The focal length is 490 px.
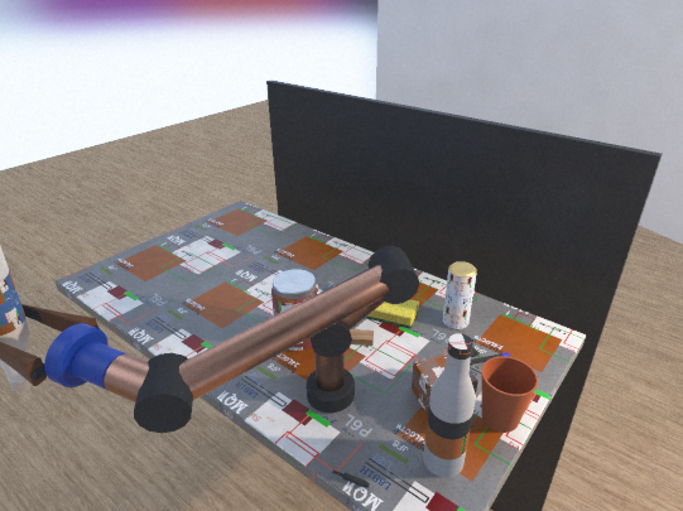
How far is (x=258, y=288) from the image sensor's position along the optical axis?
1.126 m

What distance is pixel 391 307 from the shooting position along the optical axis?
101.1 cm

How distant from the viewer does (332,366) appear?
0.781 metres

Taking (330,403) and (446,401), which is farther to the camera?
(330,403)

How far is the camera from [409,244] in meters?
1.379

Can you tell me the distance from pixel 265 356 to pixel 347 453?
0.238 metres

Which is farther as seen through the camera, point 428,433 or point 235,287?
point 235,287

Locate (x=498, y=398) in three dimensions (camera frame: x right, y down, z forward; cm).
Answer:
(23.4, 21.3, 73.2)

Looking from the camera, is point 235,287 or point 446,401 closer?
point 446,401

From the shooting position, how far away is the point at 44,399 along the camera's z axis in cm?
207.6

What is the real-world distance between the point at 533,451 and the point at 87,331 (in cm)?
125.6

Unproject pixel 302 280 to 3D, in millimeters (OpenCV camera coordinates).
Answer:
(-71, 46, 906)

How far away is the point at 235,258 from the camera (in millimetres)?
1240

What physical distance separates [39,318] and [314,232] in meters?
0.762

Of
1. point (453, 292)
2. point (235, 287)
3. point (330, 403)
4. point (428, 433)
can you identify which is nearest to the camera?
point (428, 433)

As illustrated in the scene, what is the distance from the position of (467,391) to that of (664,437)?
170.2 centimetres

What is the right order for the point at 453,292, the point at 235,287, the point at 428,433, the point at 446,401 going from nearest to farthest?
the point at 446,401, the point at 428,433, the point at 453,292, the point at 235,287

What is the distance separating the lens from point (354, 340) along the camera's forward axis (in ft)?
3.120

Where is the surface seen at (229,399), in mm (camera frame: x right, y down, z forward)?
(-190, 244, 844)

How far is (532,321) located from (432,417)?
0.443 m

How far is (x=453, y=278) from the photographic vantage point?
93.2 cm

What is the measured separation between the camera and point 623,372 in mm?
2148

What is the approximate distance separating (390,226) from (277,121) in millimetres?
484
